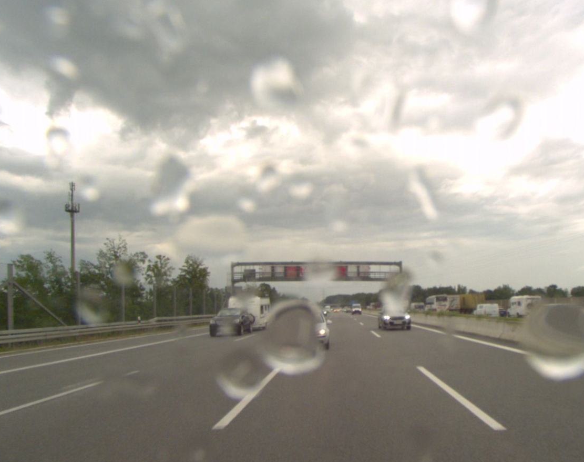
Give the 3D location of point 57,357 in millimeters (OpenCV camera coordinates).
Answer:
(-8948, 4940, 18890)

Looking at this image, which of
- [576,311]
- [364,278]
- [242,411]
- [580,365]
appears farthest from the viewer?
[364,278]

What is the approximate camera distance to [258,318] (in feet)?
112

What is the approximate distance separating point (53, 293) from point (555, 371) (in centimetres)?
6169

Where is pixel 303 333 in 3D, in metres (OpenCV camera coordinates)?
(0.45, 3.64, 16.70)

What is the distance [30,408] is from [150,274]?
76.1 meters

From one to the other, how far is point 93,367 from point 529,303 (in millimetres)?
57471

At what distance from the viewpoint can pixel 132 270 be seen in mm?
73136

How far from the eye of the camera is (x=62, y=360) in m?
17.5

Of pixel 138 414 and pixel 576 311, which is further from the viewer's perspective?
pixel 576 311

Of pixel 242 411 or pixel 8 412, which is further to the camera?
pixel 8 412

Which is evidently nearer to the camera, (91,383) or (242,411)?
(242,411)

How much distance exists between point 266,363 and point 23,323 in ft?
133

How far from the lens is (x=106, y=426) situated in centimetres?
699

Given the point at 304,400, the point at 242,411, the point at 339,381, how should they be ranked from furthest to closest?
the point at 339,381 > the point at 304,400 > the point at 242,411

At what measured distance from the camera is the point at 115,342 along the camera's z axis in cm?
2694

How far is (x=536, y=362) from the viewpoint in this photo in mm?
11815

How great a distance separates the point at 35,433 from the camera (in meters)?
6.74

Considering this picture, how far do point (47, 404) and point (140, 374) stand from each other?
12.4 ft

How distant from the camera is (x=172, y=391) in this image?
9.73 m

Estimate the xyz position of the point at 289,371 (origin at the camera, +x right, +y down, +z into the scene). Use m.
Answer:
(-0.02, 3.65, 12.13)

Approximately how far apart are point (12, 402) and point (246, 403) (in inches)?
186

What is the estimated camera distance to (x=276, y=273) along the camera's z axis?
72995 millimetres
